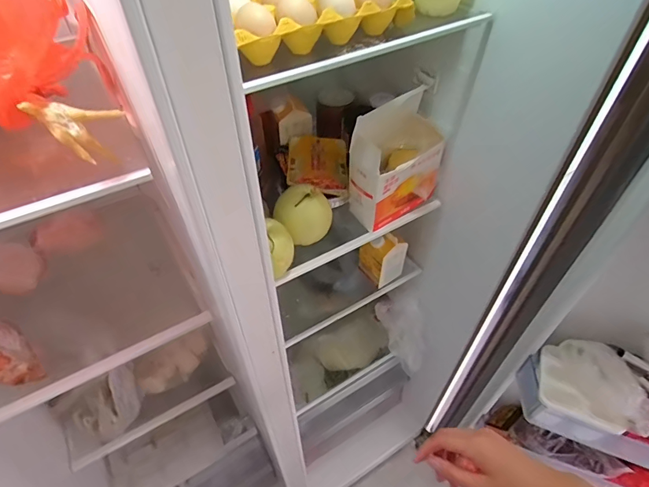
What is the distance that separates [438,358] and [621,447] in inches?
21.51

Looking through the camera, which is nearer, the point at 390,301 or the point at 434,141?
the point at 434,141

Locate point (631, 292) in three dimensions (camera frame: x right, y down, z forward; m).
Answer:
(0.689, 0.111, 0.919)

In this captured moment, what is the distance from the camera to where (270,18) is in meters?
0.417

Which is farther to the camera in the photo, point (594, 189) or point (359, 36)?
point (594, 189)

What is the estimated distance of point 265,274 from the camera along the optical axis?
0.355 meters

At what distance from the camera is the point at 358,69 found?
0.807m

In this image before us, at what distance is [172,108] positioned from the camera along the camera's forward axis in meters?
0.221

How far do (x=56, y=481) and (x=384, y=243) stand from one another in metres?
0.668

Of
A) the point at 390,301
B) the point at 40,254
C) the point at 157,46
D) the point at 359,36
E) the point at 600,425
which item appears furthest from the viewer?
the point at 390,301

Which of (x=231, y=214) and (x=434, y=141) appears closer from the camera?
(x=231, y=214)

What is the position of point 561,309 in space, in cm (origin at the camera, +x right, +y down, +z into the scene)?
(62.6, 17.5, 107.9)

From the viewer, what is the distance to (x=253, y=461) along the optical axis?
3.210ft

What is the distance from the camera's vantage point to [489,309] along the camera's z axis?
1.011 metres

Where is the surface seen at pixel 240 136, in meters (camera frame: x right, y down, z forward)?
(-0.052, -0.067, 0.254)

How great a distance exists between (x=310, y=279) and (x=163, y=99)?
873 millimetres

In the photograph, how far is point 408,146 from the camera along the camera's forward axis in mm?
672

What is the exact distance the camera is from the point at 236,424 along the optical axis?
93.2 cm

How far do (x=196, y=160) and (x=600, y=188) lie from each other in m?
0.702

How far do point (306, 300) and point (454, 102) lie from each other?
61.7 cm

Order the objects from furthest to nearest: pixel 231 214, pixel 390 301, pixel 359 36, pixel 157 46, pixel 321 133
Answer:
1. pixel 390 301
2. pixel 321 133
3. pixel 359 36
4. pixel 231 214
5. pixel 157 46

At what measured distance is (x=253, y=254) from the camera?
32.8 centimetres

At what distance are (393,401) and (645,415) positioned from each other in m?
0.775
